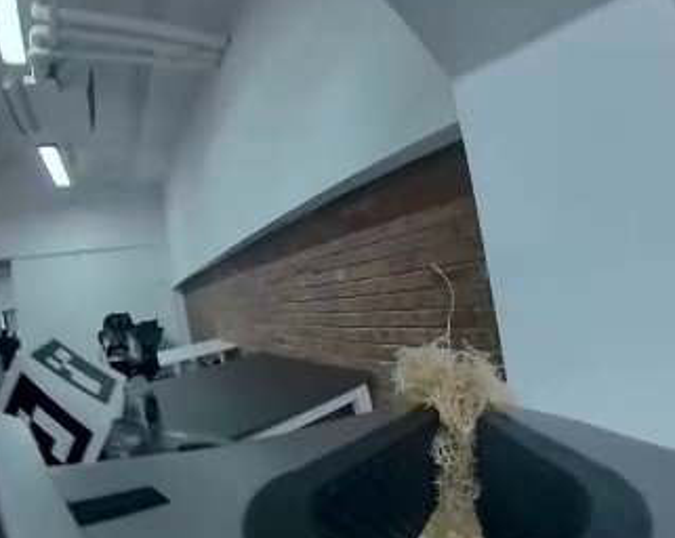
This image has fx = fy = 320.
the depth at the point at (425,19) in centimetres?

Looks like 44.2 centimetres.

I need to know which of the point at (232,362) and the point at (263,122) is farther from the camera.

The farther one is the point at (232,362).

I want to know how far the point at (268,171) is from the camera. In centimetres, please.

About 138.5 centimetres from the camera.

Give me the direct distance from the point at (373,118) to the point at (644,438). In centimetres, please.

Around 90.7 centimetres.

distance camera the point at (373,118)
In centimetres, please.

The depth is 79.4 centimetres.

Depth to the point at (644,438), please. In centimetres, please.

29.6 centimetres or so.

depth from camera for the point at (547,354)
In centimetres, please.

42.8 centimetres from the camera.

